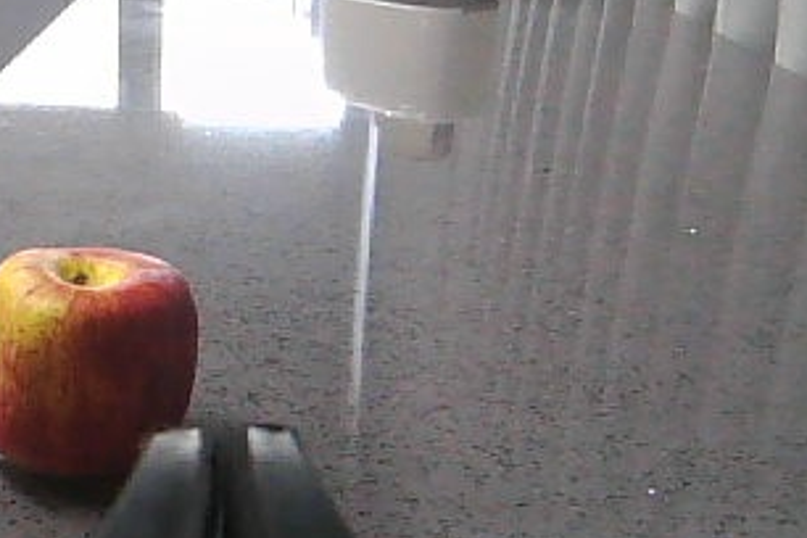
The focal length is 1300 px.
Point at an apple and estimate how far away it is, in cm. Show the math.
Location: (83, 367)
Opposite edges: (84, 249), (84, 473)
Size in pixels = 473 − 249 = 224 px
Actual size ≈ 7.1 cm
Depth = focal length × actual size / size in pixels = 1300 × 7.1 / 224 = 41.2 cm
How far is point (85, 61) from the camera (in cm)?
108.3
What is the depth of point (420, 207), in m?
0.71
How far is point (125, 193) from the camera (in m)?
0.72
